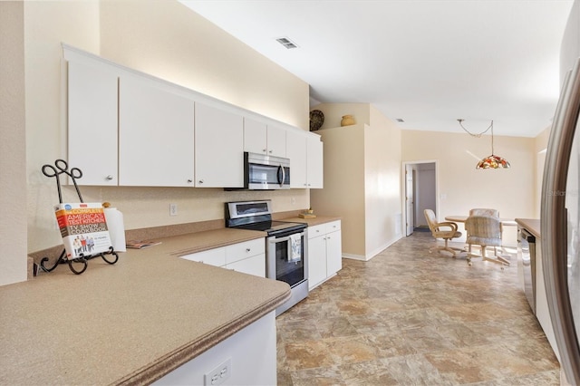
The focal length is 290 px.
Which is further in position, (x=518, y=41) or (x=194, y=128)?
(x=518, y=41)

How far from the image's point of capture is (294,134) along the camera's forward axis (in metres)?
3.78

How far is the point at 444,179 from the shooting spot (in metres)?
7.13

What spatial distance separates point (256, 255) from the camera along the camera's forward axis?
8.49 feet

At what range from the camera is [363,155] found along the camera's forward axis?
16.4ft

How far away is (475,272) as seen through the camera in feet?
14.4

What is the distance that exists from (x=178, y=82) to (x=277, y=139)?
50.0 inches

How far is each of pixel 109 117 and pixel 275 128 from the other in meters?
1.87

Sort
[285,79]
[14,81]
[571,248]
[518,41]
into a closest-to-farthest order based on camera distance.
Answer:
[571,248], [14,81], [518,41], [285,79]

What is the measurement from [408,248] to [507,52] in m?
4.08

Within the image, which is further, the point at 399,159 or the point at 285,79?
the point at 399,159

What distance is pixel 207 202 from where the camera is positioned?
9.23ft

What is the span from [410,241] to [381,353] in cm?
523

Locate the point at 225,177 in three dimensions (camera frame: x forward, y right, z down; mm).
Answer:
(2682, -606, -148)

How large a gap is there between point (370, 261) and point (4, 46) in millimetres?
5006

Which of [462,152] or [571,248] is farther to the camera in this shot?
[462,152]

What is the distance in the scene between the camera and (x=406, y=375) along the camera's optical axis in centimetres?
197

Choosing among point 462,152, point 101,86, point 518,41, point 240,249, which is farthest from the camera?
point 462,152

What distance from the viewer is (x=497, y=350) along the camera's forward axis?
2.27 meters

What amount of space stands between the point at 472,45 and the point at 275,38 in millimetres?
2105

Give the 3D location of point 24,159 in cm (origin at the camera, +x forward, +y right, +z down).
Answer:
(118, -109, -14)

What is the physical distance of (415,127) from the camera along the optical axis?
23.0 feet

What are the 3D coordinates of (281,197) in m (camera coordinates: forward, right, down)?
(3.92, -0.12, 0.06)
